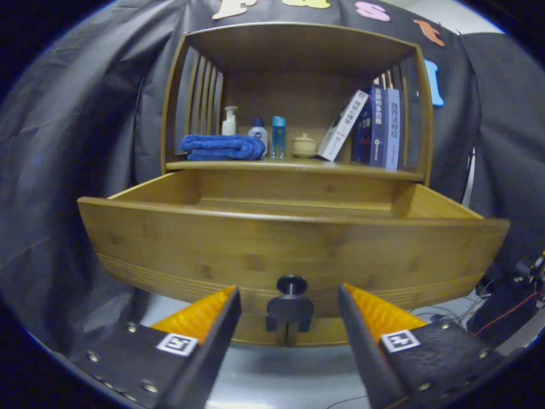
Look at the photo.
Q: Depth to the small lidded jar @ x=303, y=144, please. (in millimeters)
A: 586
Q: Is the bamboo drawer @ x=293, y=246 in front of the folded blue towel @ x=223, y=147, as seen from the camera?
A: yep
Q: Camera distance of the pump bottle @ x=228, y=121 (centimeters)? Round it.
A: 61
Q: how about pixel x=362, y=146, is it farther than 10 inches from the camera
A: yep
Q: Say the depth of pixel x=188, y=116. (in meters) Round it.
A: 0.44
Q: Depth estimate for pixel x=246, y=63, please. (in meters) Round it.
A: 0.54
